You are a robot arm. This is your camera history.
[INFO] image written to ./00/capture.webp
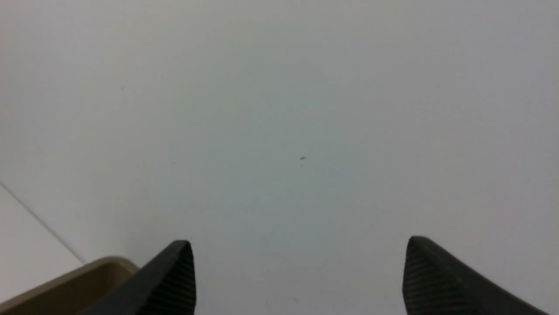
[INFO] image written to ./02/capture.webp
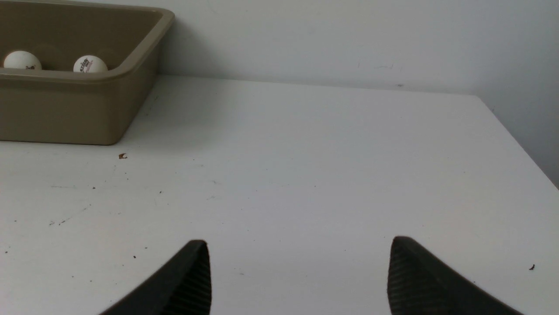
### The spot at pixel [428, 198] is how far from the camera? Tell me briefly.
38.6 centimetres.

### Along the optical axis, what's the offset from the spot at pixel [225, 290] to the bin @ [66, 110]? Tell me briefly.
Looks like 9.4 centimetres.

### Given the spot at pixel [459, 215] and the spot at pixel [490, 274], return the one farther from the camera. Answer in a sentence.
My answer is the spot at pixel [459, 215].

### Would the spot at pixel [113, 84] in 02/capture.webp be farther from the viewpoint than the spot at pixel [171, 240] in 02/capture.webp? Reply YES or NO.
YES

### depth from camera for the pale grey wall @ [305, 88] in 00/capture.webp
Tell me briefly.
About 35.4 centimetres from the camera.

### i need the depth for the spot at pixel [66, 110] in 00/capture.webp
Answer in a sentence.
It's 57.1 centimetres away.

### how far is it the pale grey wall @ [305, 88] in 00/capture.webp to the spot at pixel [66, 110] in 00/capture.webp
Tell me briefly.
approx 39.8 centimetres

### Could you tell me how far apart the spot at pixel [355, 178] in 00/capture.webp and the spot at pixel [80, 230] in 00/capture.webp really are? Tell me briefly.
Just about 50.3 centimetres.

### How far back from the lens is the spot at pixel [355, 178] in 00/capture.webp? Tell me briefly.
Roughly 35.2 centimetres.

